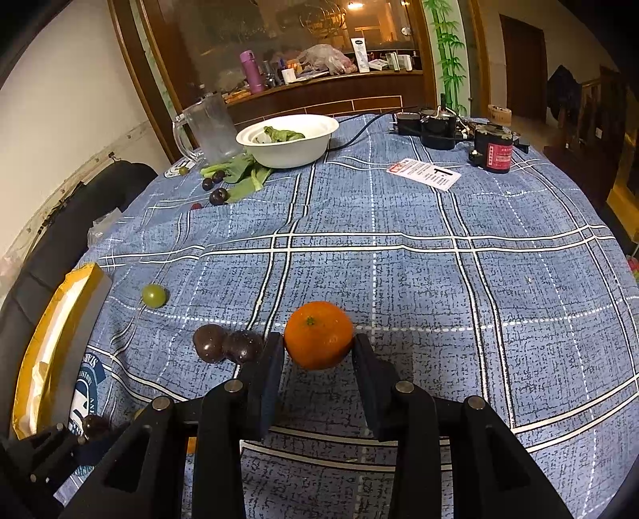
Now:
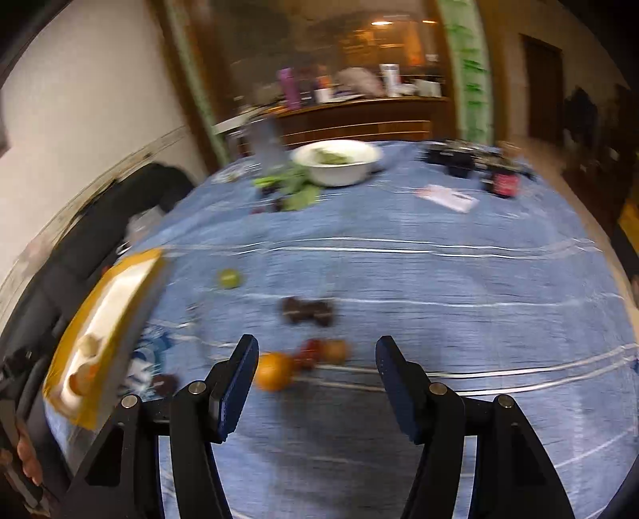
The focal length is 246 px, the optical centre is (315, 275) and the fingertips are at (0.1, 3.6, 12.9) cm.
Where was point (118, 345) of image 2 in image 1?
[57, 377]
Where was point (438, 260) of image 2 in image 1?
[411, 260]
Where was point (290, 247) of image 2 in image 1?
[223, 250]
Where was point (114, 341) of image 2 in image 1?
[52, 372]
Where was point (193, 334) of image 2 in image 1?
[119, 366]
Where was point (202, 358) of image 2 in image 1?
[125, 397]
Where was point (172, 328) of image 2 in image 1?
[104, 357]
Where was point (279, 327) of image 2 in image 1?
[198, 363]
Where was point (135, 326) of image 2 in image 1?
[76, 353]
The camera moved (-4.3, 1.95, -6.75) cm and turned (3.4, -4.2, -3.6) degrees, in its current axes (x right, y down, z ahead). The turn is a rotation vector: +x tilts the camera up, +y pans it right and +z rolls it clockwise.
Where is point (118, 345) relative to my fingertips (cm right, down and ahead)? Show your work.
Match in image 1: (57, 377)
Lens distortion: too large to triangulate
Depth by eye ≈ 21.3 cm
Right of the camera ≈ -23.5 cm
Down from the camera ≈ 8.4 cm
Offset = (right, down, depth) − fingertips = (-23.5, 8.4, 21.3) − (0.1, 3.6, 12.9) = (-23.6, 4.8, 8.4) cm
Between the fingers? no
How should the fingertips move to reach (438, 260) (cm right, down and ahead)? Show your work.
Match in image 1: (411, 260)
Lens distortion: small
Without the rotation = (411, 260) rotated by (-3.4, 4.2, 3.6) degrees = (433, 281)
Parallax in y = 281 − 260 = 21 px
Pixels from centre = 281 − 275 = 6 px
Depth = (focal length × move down − pixels from centre × move ahead) ÷ parallax = (246 × 1.95 − 6 × (-6.75)) ÷ 21 = (479.7 − (-40.5)) ÷ 21 = 520.2 ÷ 21 = 24.8 cm
Right of the camera ≈ 13.7 cm
Down from the camera ≈ -1.7 cm
Offset = (right, down, depth) − fingertips = (13.7, -1.7, 24.8) − (0.1, 3.6, 12.9) = (13.6, -5.3, 11.9) cm
Between the fingers? no
